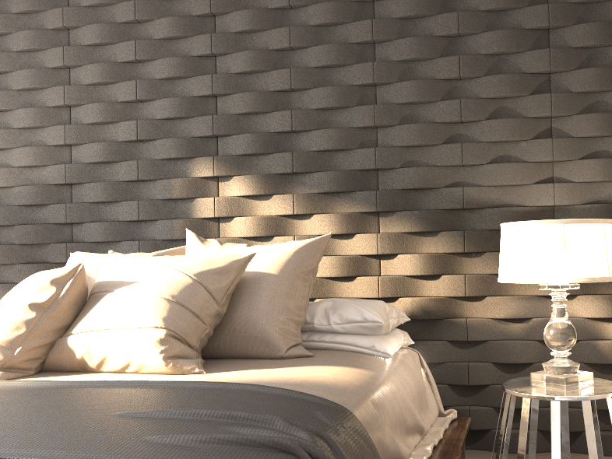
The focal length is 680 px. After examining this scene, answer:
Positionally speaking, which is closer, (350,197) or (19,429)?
(19,429)

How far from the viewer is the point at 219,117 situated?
3.41 m

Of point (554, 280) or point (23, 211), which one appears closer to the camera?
point (554, 280)

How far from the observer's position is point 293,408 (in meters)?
1.73

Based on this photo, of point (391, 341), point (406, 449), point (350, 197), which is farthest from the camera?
point (350, 197)

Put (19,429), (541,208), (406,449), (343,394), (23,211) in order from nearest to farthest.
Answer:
(19,429) → (343,394) → (406,449) → (541,208) → (23,211)

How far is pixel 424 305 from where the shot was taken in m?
3.06

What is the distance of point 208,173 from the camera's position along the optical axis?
3415 millimetres

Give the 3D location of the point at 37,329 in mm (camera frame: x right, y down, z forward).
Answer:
(-880, 333, 2400)

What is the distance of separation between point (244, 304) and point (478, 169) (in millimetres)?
1236

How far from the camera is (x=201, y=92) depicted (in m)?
3.45

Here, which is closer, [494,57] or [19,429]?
[19,429]

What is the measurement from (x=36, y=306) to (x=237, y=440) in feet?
4.12

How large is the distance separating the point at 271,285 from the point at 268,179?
33.6 inches

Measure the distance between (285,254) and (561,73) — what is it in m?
1.47

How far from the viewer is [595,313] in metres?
2.83

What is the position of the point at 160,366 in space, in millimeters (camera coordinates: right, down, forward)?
(-462, 440, 2262)

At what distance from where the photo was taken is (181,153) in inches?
136

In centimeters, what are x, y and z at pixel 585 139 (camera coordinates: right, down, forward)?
(123, -40, 290)

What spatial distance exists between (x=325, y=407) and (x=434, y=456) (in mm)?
821

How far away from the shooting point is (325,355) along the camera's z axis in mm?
2569

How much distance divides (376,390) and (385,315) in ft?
2.13

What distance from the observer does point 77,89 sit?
3658 mm
